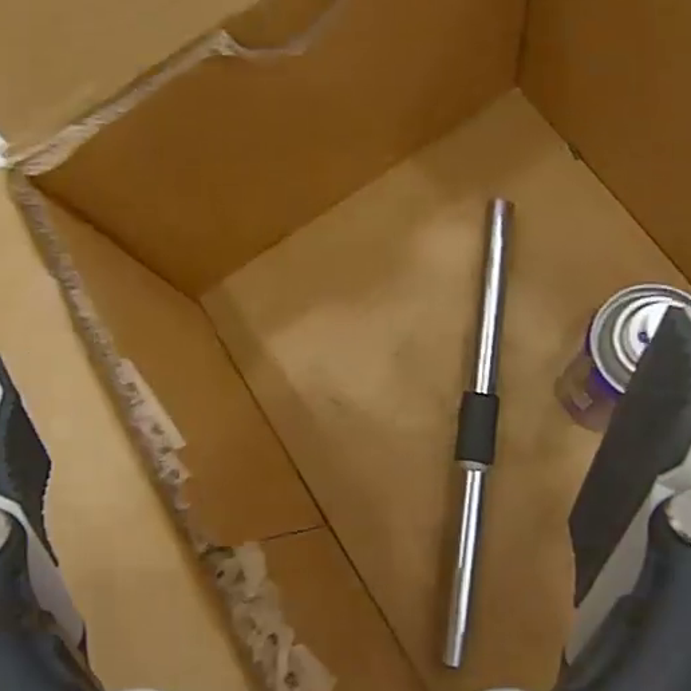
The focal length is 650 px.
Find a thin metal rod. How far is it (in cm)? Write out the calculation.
Pixel: (476, 423)
Endpoints: (458, 668), (494, 200)
Size in pixels = √((494 − 458)² + (668 − 200)²) = 469 px
True size ≈ 21.9 cm
Depth = focal length × true size / size in pixels = 650 × 21.9 / 469 = 30.4 cm
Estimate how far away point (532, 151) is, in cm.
35.3
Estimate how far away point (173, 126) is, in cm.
25.1
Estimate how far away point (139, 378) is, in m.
0.209
